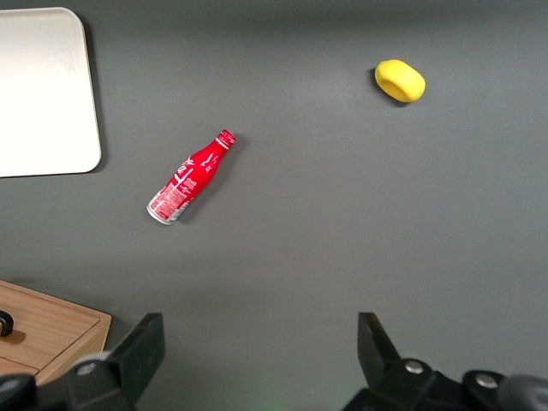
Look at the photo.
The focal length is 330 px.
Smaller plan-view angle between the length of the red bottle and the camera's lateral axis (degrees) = 47
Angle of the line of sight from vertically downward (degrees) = 8
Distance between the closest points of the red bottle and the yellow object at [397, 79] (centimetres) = 25
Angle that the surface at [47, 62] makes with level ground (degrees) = 1
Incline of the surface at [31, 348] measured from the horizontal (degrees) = 75
